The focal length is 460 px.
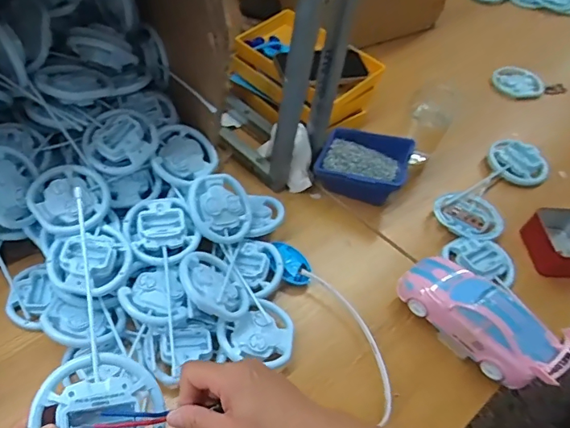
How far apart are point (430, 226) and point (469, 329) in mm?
206

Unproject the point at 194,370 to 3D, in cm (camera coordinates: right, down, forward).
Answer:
(-6.9, 11.9, 33.1)

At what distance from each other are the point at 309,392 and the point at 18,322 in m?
0.40

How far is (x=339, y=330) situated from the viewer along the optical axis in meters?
0.63

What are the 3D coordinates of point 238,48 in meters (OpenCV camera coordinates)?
(-0.089, -0.291, 0.852)

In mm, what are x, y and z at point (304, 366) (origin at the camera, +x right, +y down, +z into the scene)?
(25, 212, 624)

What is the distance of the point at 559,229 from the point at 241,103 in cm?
54.7

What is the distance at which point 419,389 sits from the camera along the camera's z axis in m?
0.57

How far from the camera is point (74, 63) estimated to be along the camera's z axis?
2.123 ft

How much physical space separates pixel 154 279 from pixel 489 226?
1.607ft

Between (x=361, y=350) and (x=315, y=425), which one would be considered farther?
(x=361, y=350)

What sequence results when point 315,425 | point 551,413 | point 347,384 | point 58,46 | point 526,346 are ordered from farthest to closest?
point 551,413 > point 58,46 > point 347,384 > point 526,346 > point 315,425

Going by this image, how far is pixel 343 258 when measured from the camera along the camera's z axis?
695 millimetres

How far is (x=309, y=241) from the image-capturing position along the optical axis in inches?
27.93

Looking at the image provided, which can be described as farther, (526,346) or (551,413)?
(551,413)

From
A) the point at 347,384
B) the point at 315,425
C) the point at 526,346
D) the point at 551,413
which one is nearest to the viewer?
the point at 315,425

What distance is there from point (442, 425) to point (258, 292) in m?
0.27

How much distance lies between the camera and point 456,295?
0.58m

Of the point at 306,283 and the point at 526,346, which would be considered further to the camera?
the point at 306,283

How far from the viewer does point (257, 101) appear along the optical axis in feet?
2.77

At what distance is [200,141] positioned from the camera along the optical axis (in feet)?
2.22

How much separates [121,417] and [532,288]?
25.70 inches

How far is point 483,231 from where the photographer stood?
71.1 centimetres
